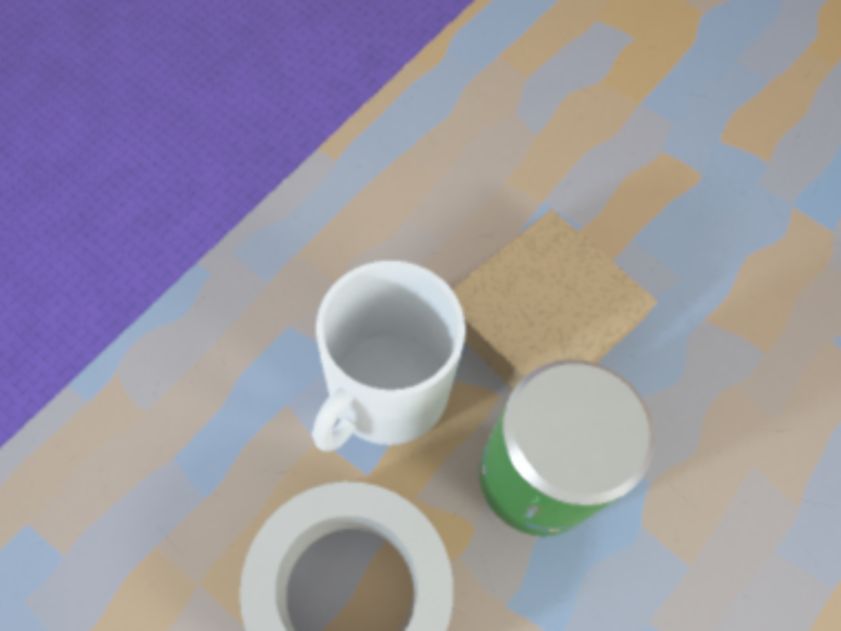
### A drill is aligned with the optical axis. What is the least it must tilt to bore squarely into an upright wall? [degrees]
65

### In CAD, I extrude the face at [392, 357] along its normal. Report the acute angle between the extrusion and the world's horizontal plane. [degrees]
90

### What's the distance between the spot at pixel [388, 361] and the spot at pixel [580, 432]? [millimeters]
163

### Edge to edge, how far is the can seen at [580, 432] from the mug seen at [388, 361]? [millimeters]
34

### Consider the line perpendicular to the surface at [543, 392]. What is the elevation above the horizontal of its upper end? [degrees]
90

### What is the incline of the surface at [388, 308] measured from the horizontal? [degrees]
90

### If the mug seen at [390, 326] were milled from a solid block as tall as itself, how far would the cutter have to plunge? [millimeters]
94

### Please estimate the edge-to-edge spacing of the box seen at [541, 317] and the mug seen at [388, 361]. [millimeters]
19

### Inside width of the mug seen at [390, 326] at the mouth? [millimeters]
73

